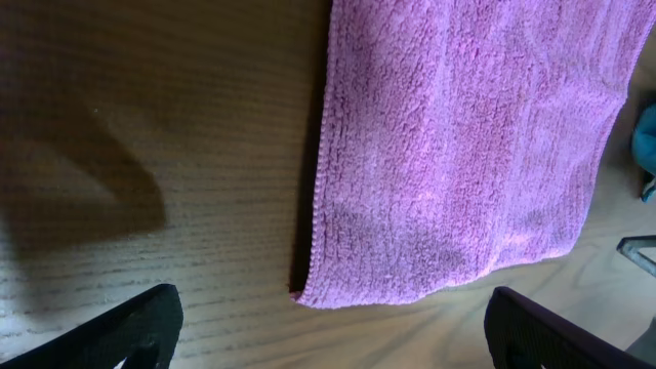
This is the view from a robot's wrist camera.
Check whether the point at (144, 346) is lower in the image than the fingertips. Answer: yes
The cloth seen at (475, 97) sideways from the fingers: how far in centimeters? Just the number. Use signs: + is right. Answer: 7.9
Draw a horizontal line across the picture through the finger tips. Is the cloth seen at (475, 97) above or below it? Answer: above
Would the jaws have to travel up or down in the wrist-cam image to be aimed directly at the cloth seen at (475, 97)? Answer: up
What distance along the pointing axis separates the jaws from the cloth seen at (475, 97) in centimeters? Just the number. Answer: 11.1
